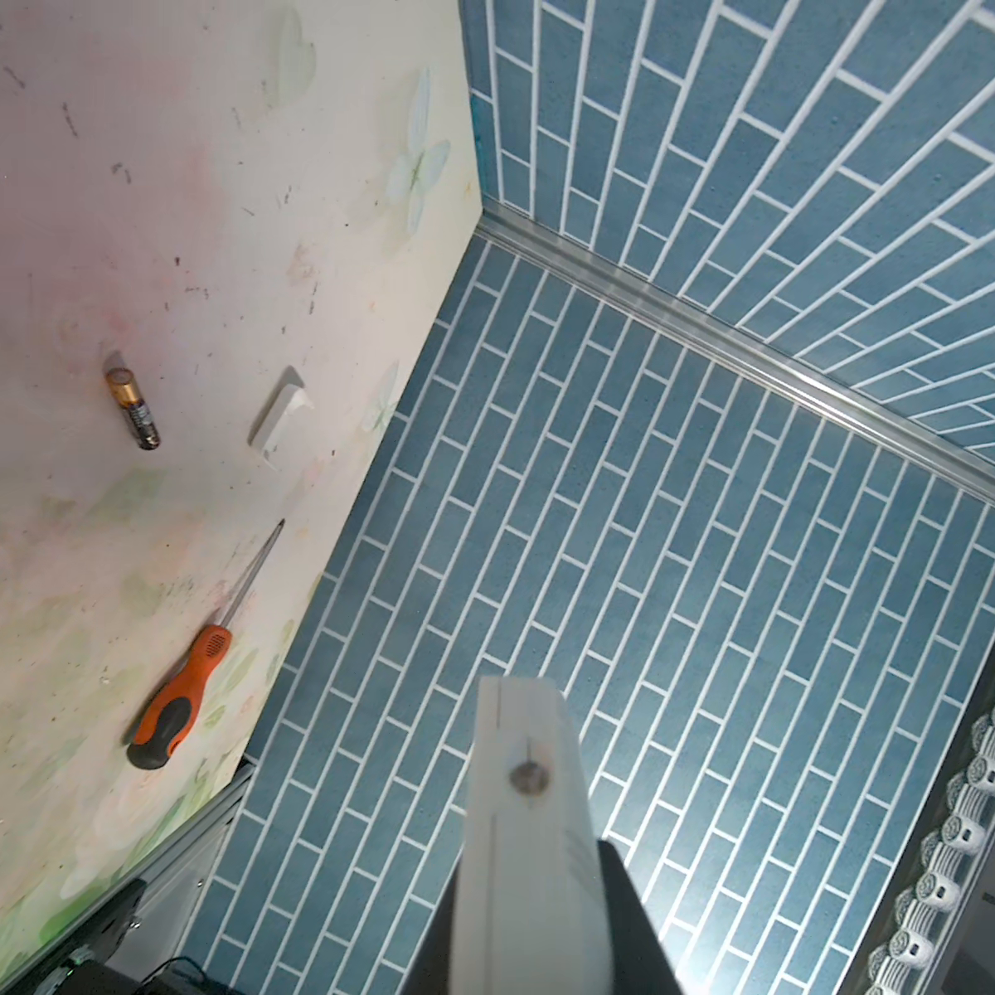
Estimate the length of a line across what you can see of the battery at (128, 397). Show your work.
True size: about 4.2 cm
Edge pixels: (114, 365), (151, 449)
Size in the image = sqrt((151 - 114)^2 + (449 - 365)^2) = 92 px
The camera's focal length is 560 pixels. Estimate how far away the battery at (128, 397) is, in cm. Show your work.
Depth = focal length * true size / size in the image = 560 * 4.2 / 92 = 25.6 cm
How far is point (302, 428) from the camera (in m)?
0.450
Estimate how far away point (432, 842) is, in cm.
73.6
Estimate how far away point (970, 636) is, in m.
0.738
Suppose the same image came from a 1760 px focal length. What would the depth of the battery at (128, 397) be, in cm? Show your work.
Depth = focal length * true size / size in the image = 1760 * 4.2 / 92 = 80.3 cm
